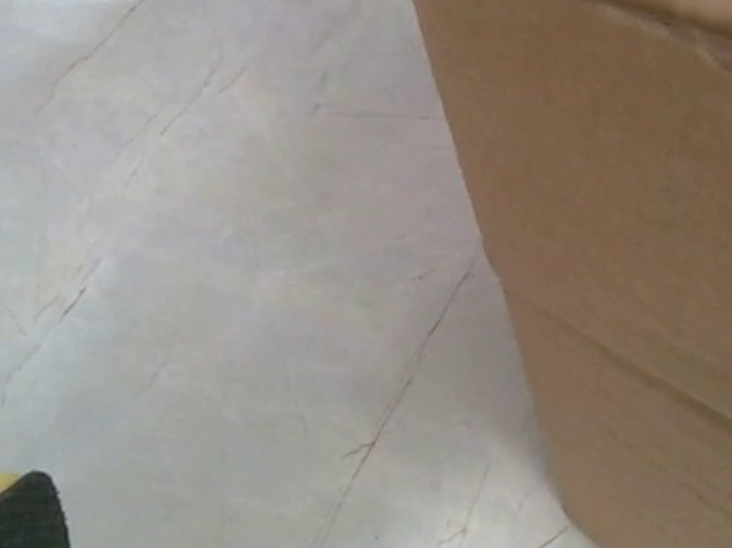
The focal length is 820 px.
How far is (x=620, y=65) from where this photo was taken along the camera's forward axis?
72 mm

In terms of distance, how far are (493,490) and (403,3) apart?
0.139 metres

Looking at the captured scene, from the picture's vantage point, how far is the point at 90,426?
0.198m

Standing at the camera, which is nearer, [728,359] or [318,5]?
[728,359]

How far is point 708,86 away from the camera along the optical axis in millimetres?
66

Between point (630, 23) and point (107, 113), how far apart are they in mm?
181

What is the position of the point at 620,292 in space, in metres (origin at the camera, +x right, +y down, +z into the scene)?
(0.032, 0.002, 0.101)

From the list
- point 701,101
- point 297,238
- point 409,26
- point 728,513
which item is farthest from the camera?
point 409,26

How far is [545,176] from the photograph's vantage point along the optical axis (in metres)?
0.094

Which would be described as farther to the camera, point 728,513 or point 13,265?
point 13,265

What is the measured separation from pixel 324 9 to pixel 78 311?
10.7cm

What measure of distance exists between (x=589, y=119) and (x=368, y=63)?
158mm

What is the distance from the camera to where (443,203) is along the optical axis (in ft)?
0.718

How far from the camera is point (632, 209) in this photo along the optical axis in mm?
86

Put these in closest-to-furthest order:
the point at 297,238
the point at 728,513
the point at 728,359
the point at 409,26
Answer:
the point at 728,359 → the point at 728,513 → the point at 297,238 → the point at 409,26

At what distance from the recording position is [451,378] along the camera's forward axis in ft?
0.671

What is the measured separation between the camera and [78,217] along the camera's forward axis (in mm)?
213

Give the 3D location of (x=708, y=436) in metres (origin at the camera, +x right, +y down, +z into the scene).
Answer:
(0.048, 0.023, 0.112)

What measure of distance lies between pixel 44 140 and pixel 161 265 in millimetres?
47

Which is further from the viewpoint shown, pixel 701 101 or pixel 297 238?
pixel 297 238

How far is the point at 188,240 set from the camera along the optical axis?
0.698 feet

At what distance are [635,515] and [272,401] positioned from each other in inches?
3.45

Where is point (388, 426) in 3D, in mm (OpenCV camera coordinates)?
(6, 36, 201)
